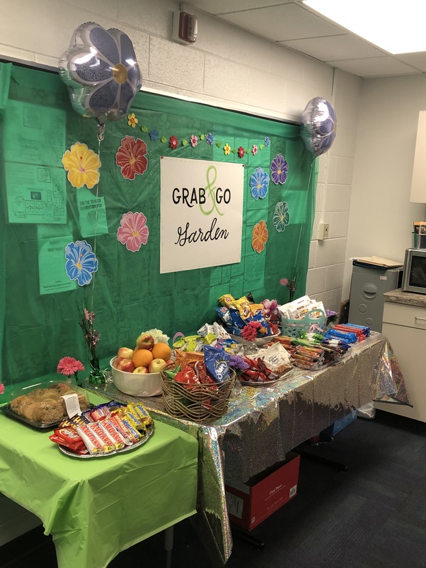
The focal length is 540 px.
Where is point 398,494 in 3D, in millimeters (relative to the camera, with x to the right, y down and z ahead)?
(982, 1114, 2868)

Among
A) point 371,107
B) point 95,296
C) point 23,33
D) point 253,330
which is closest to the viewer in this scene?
point 23,33

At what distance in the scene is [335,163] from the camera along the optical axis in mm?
3976

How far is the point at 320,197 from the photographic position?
385 cm

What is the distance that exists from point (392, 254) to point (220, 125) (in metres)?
1.92

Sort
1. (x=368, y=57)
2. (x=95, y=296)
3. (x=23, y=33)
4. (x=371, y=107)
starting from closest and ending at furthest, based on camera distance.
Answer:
(x=23, y=33) → (x=95, y=296) → (x=368, y=57) → (x=371, y=107)

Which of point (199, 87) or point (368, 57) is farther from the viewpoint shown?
point (368, 57)

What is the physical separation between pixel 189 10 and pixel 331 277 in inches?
87.5

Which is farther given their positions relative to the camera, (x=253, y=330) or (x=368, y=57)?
(x=368, y=57)

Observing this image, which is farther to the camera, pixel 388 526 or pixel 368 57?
pixel 368 57

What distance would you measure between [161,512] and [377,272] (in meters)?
2.59

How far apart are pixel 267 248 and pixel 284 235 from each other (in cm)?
20

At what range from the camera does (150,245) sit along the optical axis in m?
2.55

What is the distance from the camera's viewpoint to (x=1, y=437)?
1.76 m

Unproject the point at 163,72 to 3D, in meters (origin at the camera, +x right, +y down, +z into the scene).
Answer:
(-0.23, -0.96, 2.49)

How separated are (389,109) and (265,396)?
8.94 ft

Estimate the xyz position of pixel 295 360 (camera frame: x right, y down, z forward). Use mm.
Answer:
(388, 364, 2580)

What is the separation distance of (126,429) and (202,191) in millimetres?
1430

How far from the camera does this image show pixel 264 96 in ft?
10.3

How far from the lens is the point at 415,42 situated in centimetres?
305

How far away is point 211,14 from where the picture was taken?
2683mm

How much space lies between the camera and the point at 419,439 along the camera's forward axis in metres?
3.55

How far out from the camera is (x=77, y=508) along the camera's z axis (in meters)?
1.50
